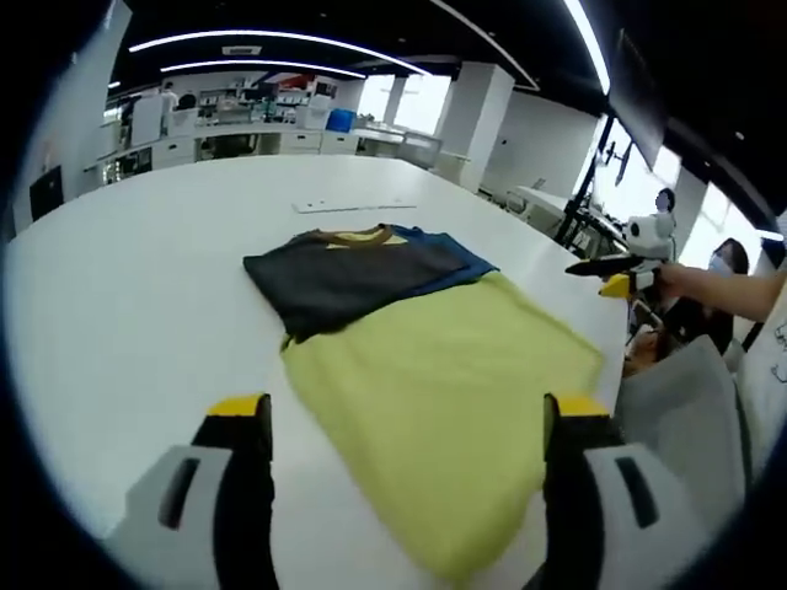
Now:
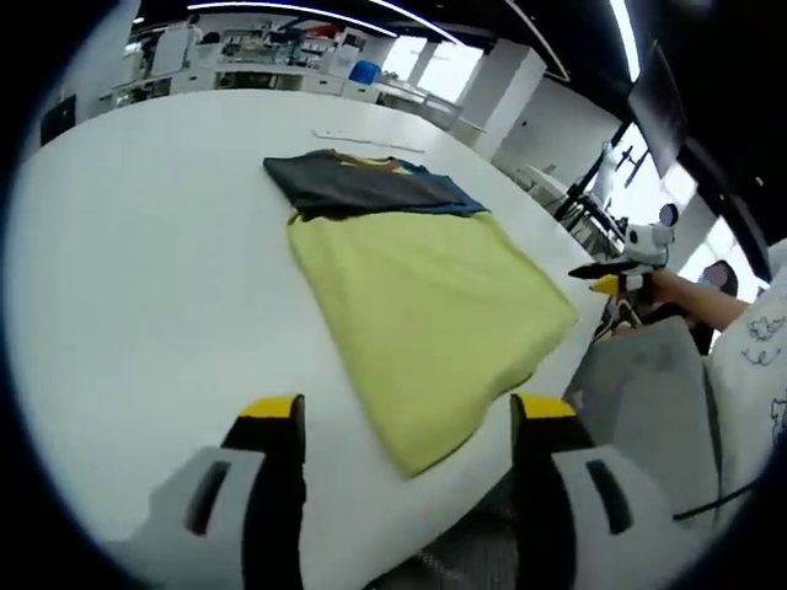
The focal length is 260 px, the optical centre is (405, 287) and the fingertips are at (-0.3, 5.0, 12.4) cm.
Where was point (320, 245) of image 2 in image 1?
[320, 370]
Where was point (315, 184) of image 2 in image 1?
[305, 292]
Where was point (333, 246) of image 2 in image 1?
[335, 368]
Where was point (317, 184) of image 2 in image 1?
[307, 291]
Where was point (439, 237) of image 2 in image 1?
[448, 320]
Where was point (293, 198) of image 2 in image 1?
[282, 313]
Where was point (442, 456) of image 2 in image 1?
[484, 565]
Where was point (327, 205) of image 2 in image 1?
[322, 319]
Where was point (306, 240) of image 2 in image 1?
[305, 368]
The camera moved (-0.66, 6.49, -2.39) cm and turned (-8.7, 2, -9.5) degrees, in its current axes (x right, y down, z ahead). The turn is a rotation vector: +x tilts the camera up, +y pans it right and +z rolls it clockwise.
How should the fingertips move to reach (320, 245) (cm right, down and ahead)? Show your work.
Match in image 1: (320, 370)
Lens distortion: too large to triangulate
Depth by eye ≈ 22.8 cm
Right of the camera ≈ -7.8 cm
Down from the camera ≈ -3.9 cm
From the fingertips = (right, down, depth) - fingertips = (-7.8, -3.9, 22.8) - (-0.3, 5.0, 12.4) = (-7.5, -8.9, 10.4) cm
Would the fingertips close on that exact spot? no
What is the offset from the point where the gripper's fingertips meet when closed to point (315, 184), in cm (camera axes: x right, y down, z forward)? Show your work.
Match in image 1: (305, 292)
Lens distortion: too large to triangulate
Depth by eye ≈ 28.9 cm
Right of the camera ≈ -11.0 cm
Down from the camera ≈ -12.7 cm
From the fingertips = (right, down, depth) - fingertips = (-11.0, -12.7, 28.9) - (-0.3, 5.0, 12.4) = (-10.7, -17.7, 16.5) cm
Would the fingertips close on that exact spot? no
